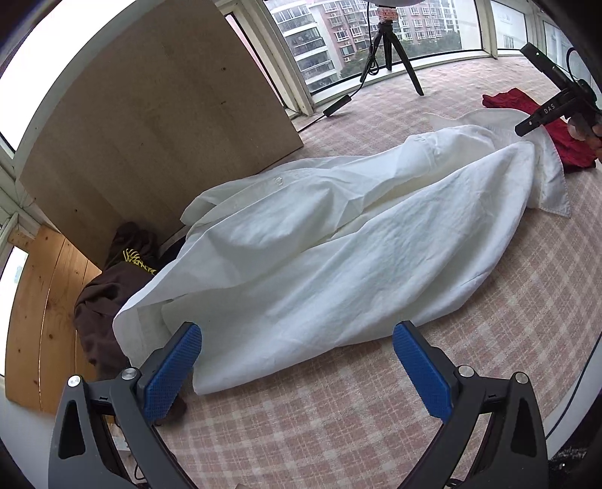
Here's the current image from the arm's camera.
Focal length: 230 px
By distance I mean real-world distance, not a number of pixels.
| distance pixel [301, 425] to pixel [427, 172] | 30.4 cm. |
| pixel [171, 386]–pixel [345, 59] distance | 69.5 cm. |
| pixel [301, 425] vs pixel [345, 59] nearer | Pixel [301, 425]. |
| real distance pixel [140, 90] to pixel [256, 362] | 46.2 cm. |
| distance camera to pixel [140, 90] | 25.6 cm. |
